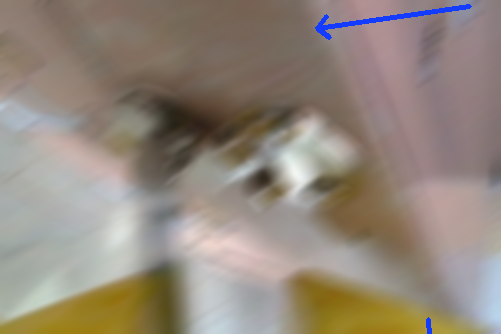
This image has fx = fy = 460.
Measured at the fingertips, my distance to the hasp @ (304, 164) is 0.04 metres.
